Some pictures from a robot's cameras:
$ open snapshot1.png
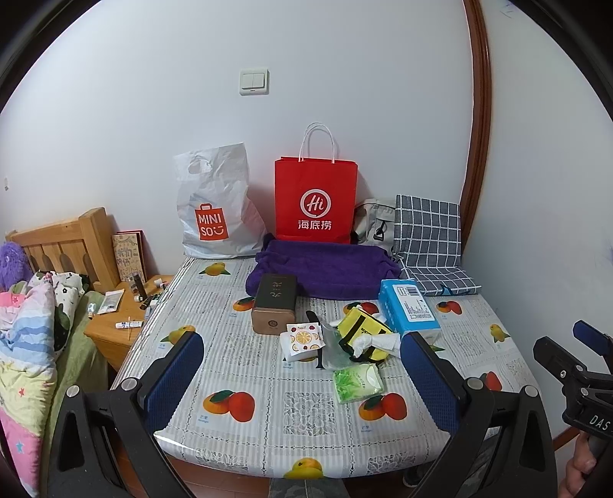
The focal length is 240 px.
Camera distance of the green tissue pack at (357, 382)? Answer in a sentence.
From the viewpoint of this photo, the green tissue pack at (357, 382) is 33.9cm away.

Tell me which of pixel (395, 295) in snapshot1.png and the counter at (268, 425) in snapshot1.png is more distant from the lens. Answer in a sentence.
Comparing the counter at (268, 425) in snapshot1.png and pixel (395, 295) in snapshot1.png, the more distant object is pixel (395, 295) in snapshot1.png.

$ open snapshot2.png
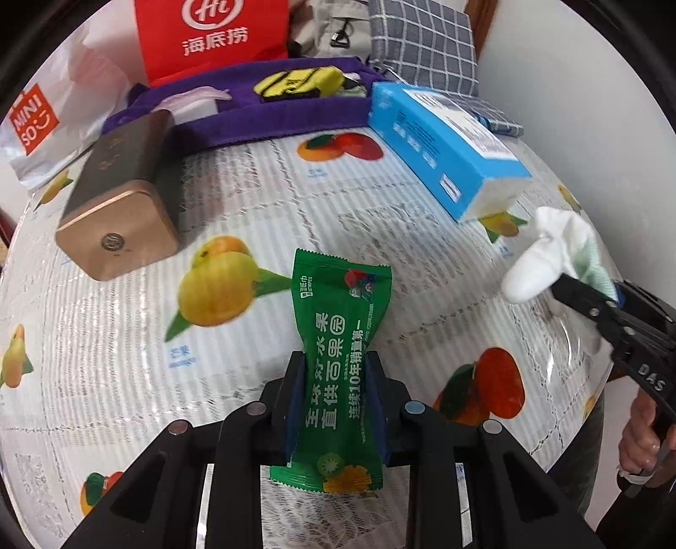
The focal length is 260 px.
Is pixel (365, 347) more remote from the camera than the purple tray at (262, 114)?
No

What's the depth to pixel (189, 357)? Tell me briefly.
From the viewpoint of this photo, pixel (189, 357) is 12.6cm away.

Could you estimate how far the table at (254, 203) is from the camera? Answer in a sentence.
The distance from the camera to the table at (254, 203) is 17.9cm.

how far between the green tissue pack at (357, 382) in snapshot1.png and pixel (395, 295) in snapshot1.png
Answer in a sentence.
The direct distance between the green tissue pack at (357, 382) in snapshot1.png and pixel (395, 295) in snapshot1.png works out to 21.7cm.

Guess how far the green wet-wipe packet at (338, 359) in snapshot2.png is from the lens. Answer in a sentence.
The distance from the camera to the green wet-wipe packet at (338, 359) in snapshot2.png comes out to 11.8cm.

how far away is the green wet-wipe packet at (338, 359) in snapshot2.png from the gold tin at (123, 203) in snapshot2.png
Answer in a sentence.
The Euclidean distance from the gold tin at (123, 203) in snapshot2.png to the green wet-wipe packet at (338, 359) in snapshot2.png measures 14.3cm.

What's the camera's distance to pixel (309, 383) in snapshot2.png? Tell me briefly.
Pixel (309, 383) in snapshot2.png lies at roughly 11.2cm from the camera.

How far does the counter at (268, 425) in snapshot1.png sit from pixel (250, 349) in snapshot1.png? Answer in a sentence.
The 3D distance between pixel (250, 349) in snapshot1.png and the counter at (268, 425) in snapshot1.png comes to 15.8cm.

